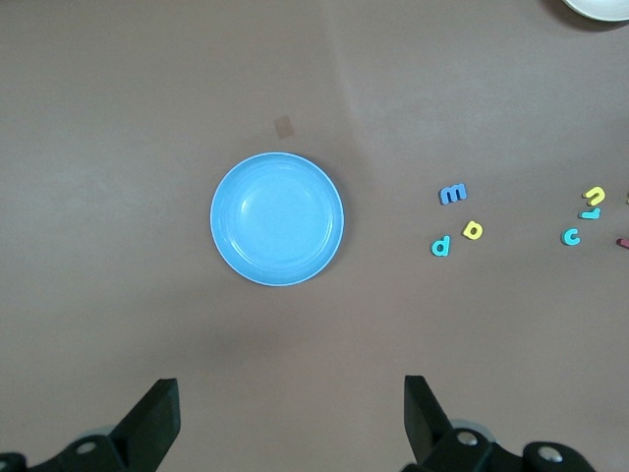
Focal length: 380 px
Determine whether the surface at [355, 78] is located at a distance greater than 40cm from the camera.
yes
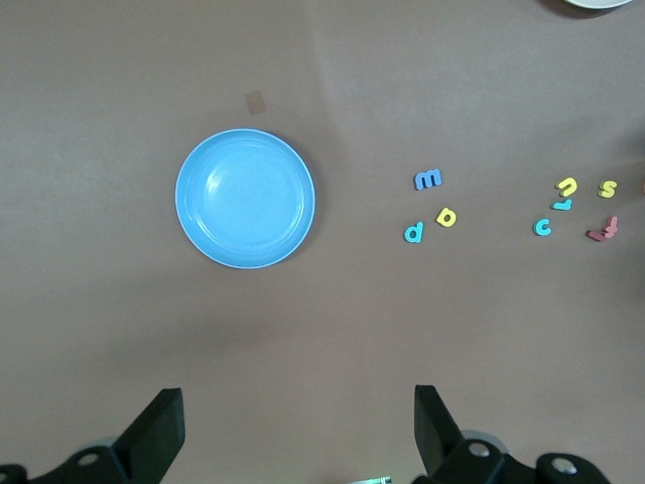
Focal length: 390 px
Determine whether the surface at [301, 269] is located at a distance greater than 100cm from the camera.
no
